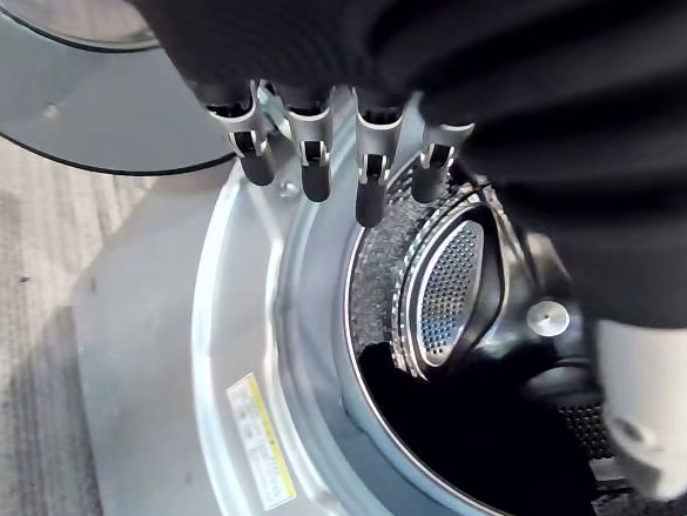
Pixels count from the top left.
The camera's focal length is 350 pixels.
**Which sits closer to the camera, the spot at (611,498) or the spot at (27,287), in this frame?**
From the camera's viewpoint, the closer of the spot at (611,498) and the spot at (27,287) is the spot at (611,498).

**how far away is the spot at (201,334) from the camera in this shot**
In this image, the depth of the spot at (201,334) is roughly 9.6 inches.

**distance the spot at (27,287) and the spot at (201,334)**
The real-world distance between the spot at (27,287) and the spot at (201,334) is approximately 12.9 inches.

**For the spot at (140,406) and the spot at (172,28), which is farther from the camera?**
Of the two, the spot at (140,406) and the spot at (172,28), the farther is the spot at (140,406).

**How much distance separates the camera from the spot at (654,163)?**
The spot at (654,163) is at a depth of 2.6 inches.

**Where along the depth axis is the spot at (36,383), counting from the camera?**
The spot at (36,383) is at a depth of 14.6 inches.

